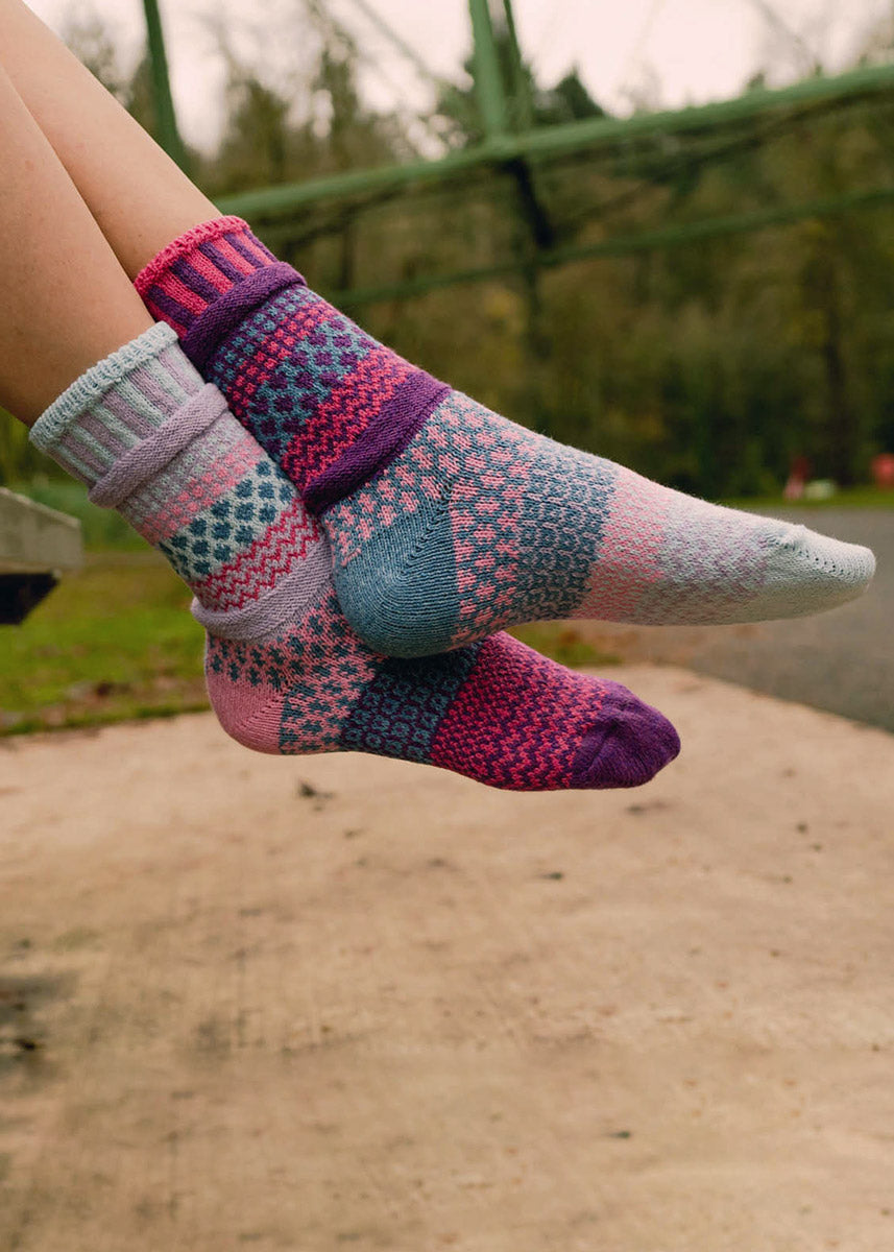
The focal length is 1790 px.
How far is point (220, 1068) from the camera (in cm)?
98.7
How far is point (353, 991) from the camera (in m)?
1.078
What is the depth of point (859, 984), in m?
1.026
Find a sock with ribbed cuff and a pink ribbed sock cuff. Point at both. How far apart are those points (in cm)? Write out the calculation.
Sock with ribbed cuff: at (462, 478), depth: about 83.7 cm
Pink ribbed sock cuff: at (200, 270), depth: about 81.1 cm
Offset across the image: about 15.0 cm
Depth offset = 83.7 - 81.1 = 2.6 cm
Total distance = sqrt(offset across the image^2 + depth offset^2) = sqrt(15.0^2 + 2.6^2) = 15.2 cm
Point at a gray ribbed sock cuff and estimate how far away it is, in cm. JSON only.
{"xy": [118, 405], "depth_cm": 77.5}
